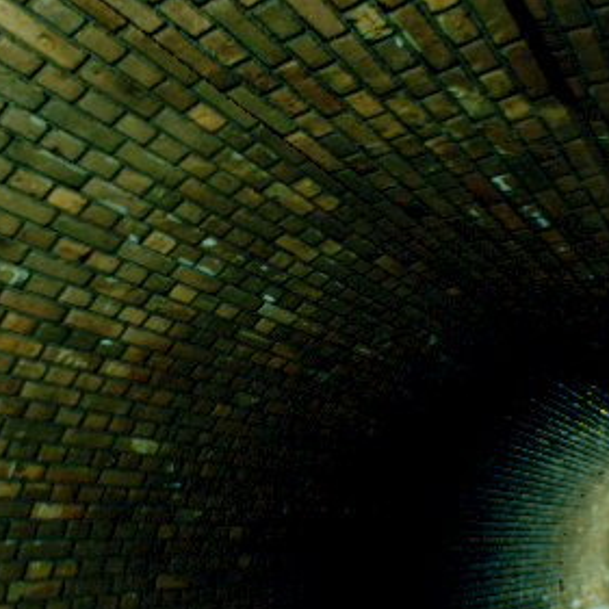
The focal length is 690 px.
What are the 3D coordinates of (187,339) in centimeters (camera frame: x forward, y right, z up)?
(330, -58, -17)

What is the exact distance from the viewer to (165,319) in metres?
3.13

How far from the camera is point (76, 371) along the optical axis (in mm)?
2965

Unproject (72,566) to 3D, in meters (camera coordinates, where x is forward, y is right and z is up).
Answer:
(3.29, -1.14, -1.28)

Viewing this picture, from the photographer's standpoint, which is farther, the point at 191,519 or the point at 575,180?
the point at 191,519

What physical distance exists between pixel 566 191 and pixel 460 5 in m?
1.23

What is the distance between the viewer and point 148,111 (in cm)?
224

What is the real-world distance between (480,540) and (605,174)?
5.92 metres

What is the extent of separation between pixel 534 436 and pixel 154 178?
240 inches

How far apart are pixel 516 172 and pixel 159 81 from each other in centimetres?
136

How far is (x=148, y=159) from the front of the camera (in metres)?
2.42

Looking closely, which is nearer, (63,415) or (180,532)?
(63,415)

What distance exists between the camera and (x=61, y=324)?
2.77 meters

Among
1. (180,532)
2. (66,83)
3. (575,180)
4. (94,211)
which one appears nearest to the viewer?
(66,83)

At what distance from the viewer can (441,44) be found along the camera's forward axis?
1.95 m

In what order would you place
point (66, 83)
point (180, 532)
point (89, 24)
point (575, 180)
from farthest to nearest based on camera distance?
1. point (180, 532)
2. point (575, 180)
3. point (66, 83)
4. point (89, 24)

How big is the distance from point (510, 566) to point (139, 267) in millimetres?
7445

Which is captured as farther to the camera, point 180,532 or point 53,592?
point 180,532

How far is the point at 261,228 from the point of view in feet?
9.79

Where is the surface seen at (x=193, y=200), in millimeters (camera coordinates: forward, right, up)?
(2678, -441, 405)

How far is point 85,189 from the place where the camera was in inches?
94.8

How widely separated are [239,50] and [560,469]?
27.4ft

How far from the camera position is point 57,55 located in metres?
1.95
